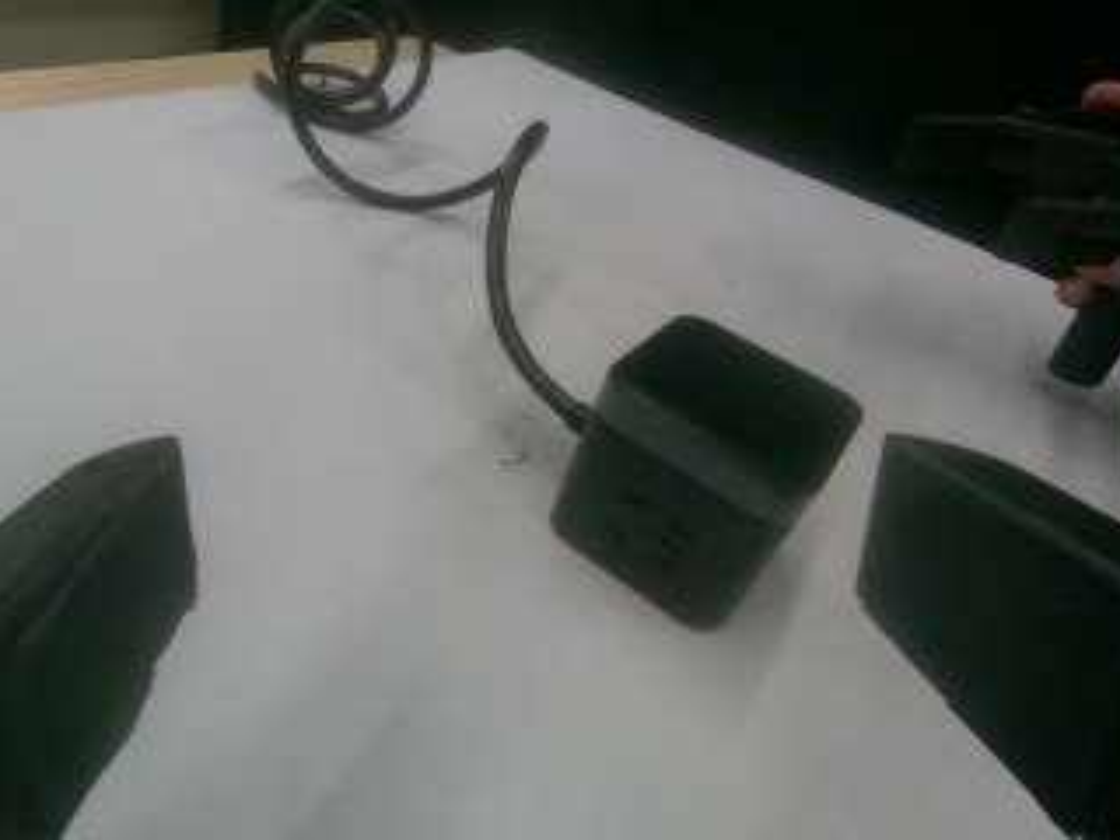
Do you know how wide the black box-shaped power adapter at x=715, y=432 is? Use cm. Tell me briefly.
Answer: It's about 5.7 centimeters across.
